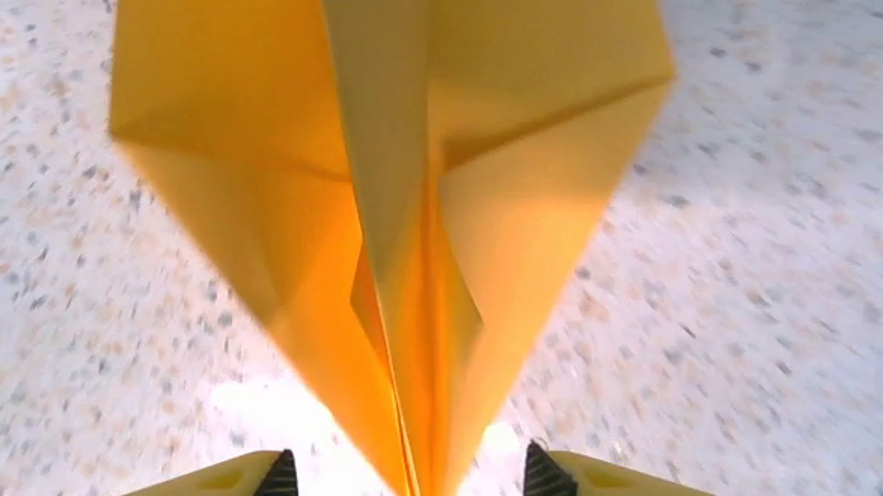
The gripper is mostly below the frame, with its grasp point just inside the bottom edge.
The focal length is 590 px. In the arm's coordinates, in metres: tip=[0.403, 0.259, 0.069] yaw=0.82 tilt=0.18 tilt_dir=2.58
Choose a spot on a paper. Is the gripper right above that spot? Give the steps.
Paper: at (389, 100)
Where the gripper would land: (416, 370)
Error right in the image: about -0.004 m
Error up in the image: about 0.057 m
Image right, in the arm's axes = (cos(yaw), sin(yaw)) = (cos(0.82), sin(0.82)) = (0.682, 0.731)
Image up, in the arm's axes = (-sin(yaw), cos(yaw)) = (-0.731, 0.682)
Move = error right * image right + error up * image up = -0.004 * (0.682, 0.731) + 0.057 * (-0.731, 0.682) = (-0.044, 0.036) m
Goal = tip + move = (0.403, 0.259) + (-0.044, 0.036) = (0.359, 0.295) m
Distance to move = sqrt((-0.044)^2 + 0.036^2) = 0.057 m
Lined up (within 0.02 m)? 0.057 >= 0.02, so no
